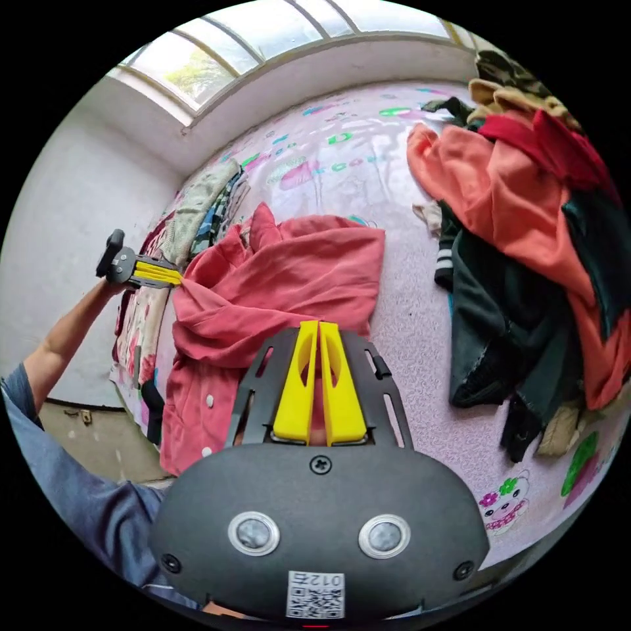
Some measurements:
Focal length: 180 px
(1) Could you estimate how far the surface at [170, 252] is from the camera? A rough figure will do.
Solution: Roughly 60cm from the viewpoint.
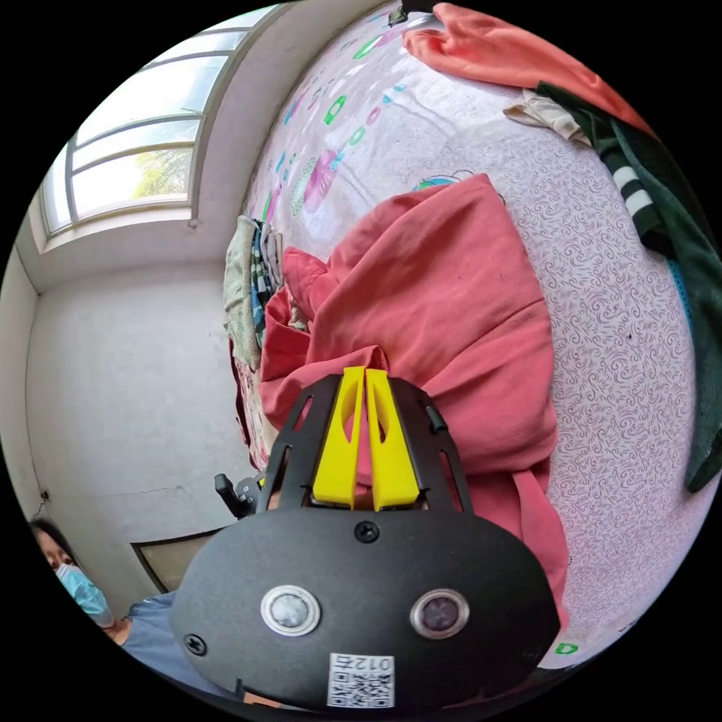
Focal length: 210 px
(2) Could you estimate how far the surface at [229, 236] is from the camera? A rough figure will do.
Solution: Roughly 190cm from the viewpoint.
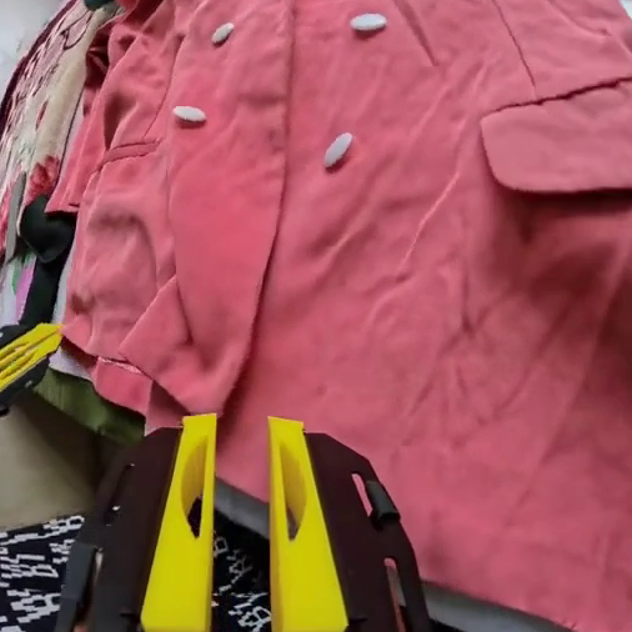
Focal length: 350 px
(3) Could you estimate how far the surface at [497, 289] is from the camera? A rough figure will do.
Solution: Roughly 19cm from the viewpoint.
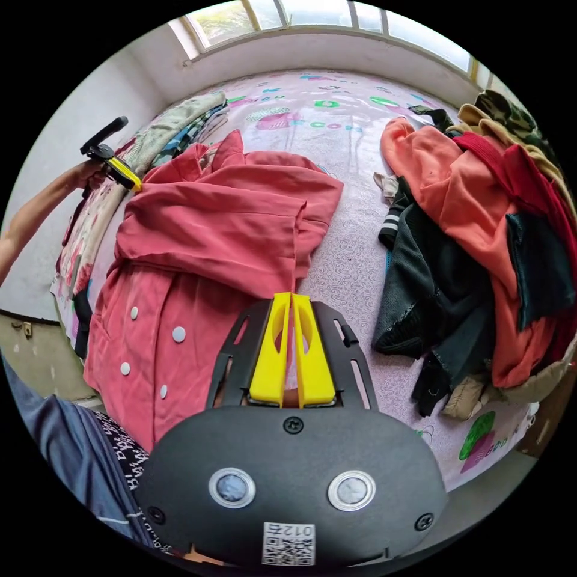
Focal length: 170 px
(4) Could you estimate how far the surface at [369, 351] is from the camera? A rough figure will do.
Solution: Roughly 26cm from the viewpoint.
